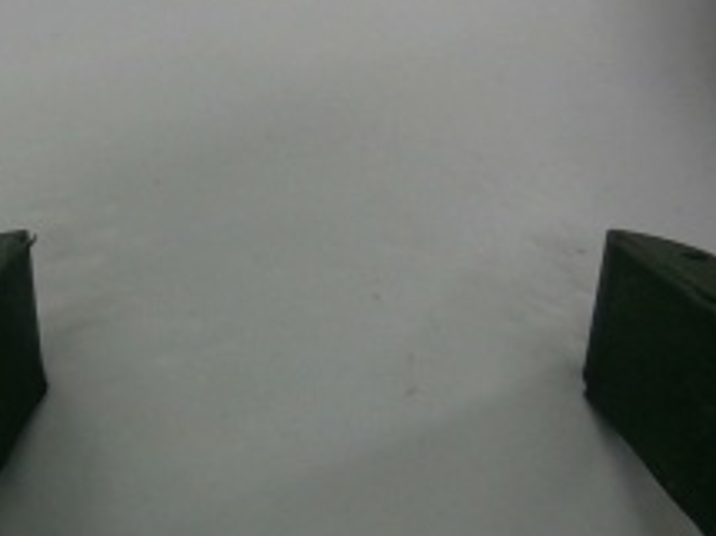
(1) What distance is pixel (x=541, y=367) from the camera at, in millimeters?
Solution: 106 mm
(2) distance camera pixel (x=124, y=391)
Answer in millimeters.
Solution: 105 mm
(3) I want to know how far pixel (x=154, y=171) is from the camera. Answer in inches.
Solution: 4.8 in
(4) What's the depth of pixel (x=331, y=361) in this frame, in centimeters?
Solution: 11.2 cm
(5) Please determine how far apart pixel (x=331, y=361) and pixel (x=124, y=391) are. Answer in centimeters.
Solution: 3.1 cm
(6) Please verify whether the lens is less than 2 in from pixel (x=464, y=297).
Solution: no
